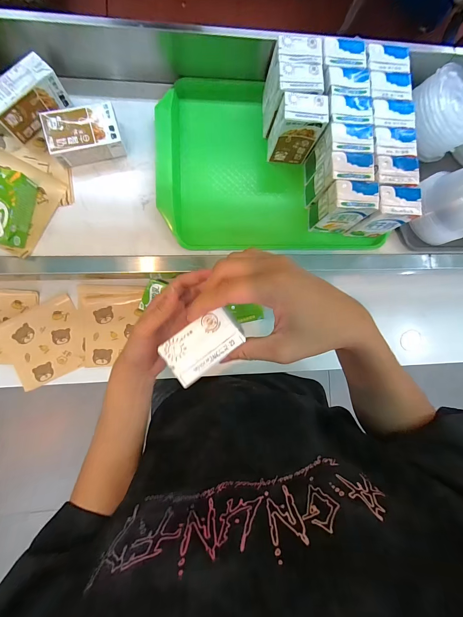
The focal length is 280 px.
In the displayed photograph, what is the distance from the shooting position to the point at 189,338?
23.1cm

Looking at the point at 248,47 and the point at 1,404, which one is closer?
the point at 248,47

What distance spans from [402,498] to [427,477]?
40 mm

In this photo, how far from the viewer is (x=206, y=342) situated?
0.231 metres

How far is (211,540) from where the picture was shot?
20.8 cm

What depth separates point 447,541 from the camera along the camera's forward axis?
183mm

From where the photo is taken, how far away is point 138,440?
0.344 metres

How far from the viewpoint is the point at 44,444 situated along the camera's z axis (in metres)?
1.388

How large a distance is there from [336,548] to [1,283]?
67.0cm

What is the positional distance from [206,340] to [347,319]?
0.383 ft

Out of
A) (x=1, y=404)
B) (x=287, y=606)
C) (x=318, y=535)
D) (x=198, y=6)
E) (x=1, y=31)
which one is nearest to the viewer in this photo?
(x=287, y=606)

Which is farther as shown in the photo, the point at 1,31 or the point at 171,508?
the point at 1,31

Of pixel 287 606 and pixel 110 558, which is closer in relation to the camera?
pixel 287 606

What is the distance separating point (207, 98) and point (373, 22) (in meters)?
1.668

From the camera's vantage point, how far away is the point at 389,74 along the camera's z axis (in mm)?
416

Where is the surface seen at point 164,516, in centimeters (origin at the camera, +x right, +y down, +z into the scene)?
(-5.5, 17.2, 23.3)

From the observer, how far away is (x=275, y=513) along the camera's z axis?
0.223 metres

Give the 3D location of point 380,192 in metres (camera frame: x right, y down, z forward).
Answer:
(0.214, -0.167, 0.404)

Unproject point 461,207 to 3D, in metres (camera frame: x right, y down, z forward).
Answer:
(0.358, -0.157, 0.438)

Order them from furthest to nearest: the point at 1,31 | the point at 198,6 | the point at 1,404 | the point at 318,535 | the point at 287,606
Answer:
1. the point at 198,6
2. the point at 1,404
3. the point at 1,31
4. the point at 318,535
5. the point at 287,606

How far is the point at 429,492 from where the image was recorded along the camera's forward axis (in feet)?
0.724

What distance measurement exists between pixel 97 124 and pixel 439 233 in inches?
23.05

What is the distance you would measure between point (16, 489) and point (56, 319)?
1.291 m
